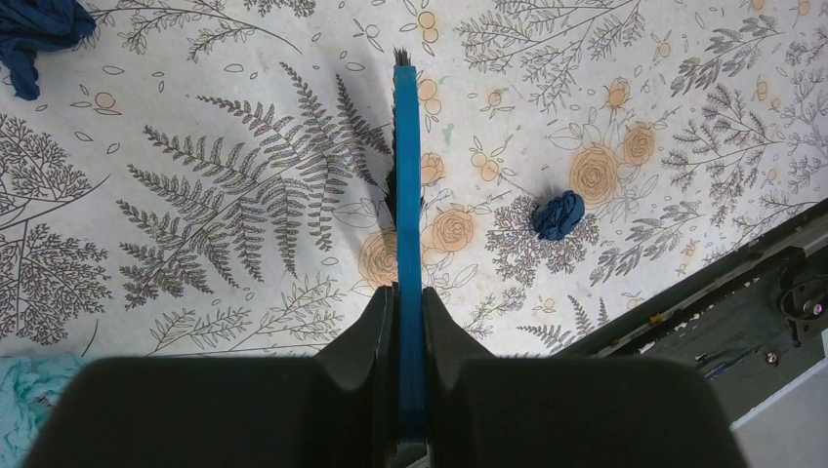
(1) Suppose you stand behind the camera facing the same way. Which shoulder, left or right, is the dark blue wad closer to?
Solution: right
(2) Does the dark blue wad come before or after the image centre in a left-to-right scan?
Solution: after
